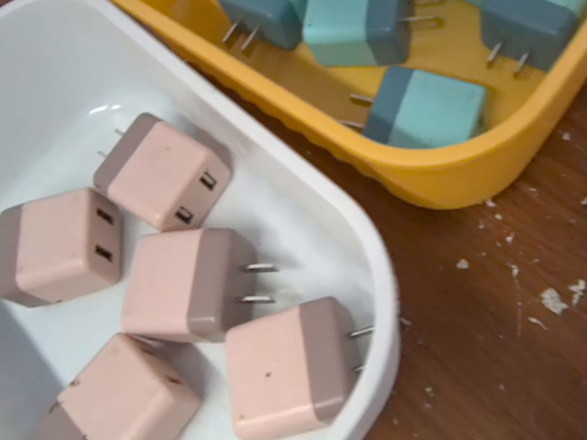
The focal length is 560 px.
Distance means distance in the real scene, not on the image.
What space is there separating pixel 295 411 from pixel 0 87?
0.684 ft

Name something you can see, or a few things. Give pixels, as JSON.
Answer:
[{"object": "yellow bin", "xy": [470, 175]}]

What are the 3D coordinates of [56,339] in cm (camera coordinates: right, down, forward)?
(-11.0, 5.4, 29.3)

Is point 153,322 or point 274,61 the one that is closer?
point 153,322

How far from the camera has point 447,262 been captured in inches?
9.44

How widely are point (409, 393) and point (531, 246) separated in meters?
0.078

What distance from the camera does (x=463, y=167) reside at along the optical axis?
19.1cm

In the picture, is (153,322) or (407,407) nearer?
(407,407)

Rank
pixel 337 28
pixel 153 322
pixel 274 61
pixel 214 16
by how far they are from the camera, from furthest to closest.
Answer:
pixel 214 16 → pixel 274 61 → pixel 337 28 → pixel 153 322

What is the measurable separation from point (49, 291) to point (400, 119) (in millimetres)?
176

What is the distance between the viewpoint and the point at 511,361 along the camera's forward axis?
214 millimetres

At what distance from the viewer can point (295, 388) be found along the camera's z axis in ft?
0.685

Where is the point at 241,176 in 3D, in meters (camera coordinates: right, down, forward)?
(-0.022, -0.020, 0.284)

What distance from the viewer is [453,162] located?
182 millimetres

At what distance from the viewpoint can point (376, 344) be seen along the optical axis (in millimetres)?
167

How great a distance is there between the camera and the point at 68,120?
0.322 m

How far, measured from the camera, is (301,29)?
0.996 ft

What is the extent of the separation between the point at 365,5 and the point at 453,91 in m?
0.063
